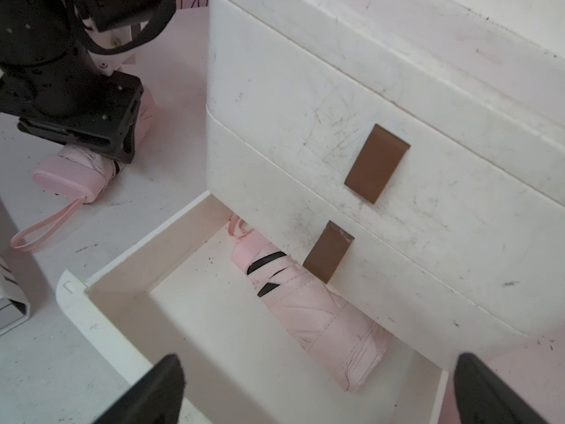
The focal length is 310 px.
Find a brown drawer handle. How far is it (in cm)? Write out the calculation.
Pixel: (382, 152)
Edges: (357, 193), (393, 134)
Size in pixels = √((393 - 357)² + (193 - 134)²) = 69 px
Physical size ≈ 3.6 cm
Distance = focal length × physical size / size in pixels = 310 × 3.6 / 69 = 16.2 cm
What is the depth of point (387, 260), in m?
0.20
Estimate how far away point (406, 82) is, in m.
0.14
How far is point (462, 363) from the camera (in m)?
0.09
